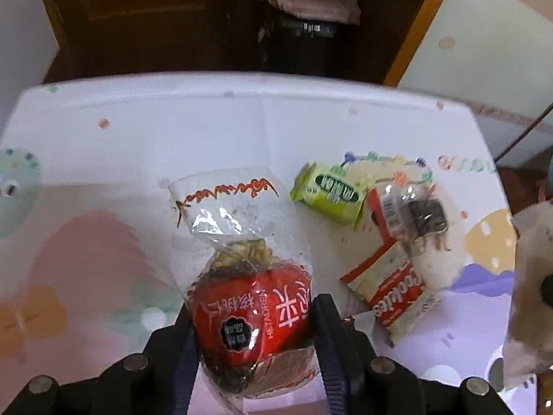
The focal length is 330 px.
Advising a photographer using on-camera flash on two matching objects: which risks being underexposed, the cookie packet located at 240,252 or the green packet located at 322,188? Answer: the green packet
If an ultrasonic sensor beside the lens pinged both, which echo would return first: the green packet located at 322,188 or the cookie packet located at 240,252? Answer: the cookie packet
